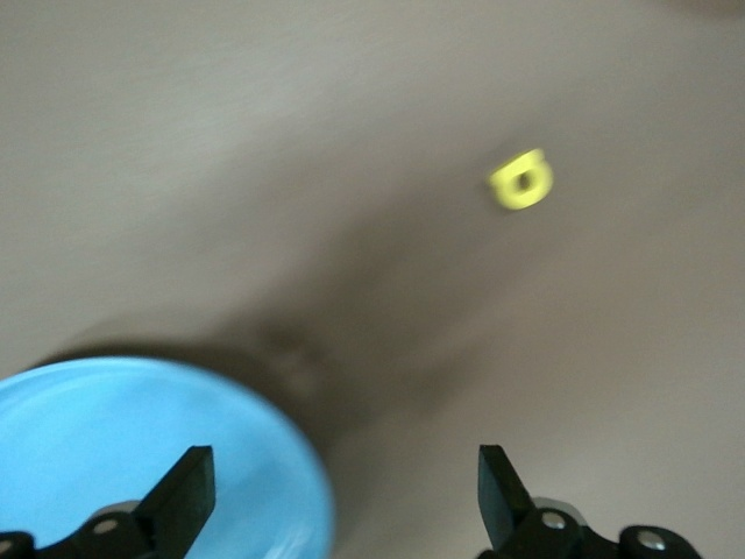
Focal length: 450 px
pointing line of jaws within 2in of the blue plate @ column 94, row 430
No
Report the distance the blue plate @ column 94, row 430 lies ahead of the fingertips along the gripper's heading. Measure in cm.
5.8cm or so.
